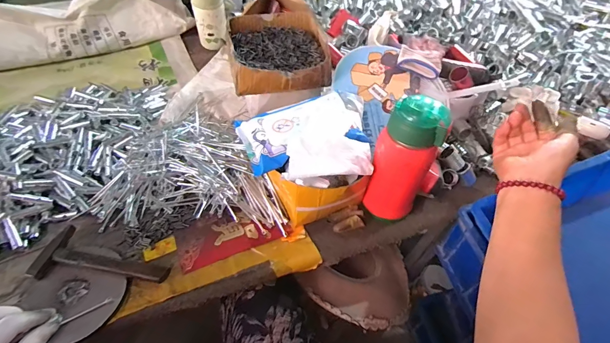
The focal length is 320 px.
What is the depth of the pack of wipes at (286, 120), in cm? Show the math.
Edge pixels: (246, 150), (361, 103)
True size parallel to the image plane ≈ 18.1 cm
Size in pixels = √((361 - 246)² + (150 - 103)²) = 124 px
Distance = focal length × true size / size in pixels = 320 × 18.1 / 124 = 46.7 cm
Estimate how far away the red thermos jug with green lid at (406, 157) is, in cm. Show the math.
Edge pixels: (431, 98), (373, 215)
True size parallel to the image plane ≈ 18.5 cm
Size in pixels = √((431 - 373)² + (215 - 98)²) = 131 px
Distance = focal length × true size / size in pixels = 320 × 18.5 / 131 = 45.2 cm
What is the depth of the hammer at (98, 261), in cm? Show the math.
Edge pixels: (28, 268), (171, 270)
True size parallel to the image plane ≈ 19.6 cm
Size in pixels = √((171 - 28)² + (270 - 268)²) = 143 px
Distance = focal length × true size / size in pixels = 320 × 19.6 / 143 = 43.9 cm
